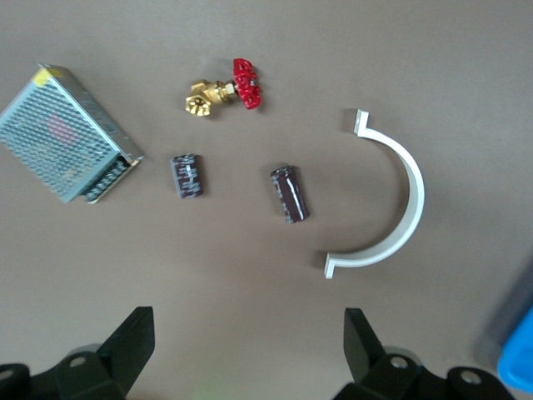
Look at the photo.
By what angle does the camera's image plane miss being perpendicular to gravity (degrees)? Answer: 18
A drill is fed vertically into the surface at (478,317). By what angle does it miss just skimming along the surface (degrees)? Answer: 90
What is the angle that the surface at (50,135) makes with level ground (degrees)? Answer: 7
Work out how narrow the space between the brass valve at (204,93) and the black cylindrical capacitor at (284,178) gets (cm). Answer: 8.8
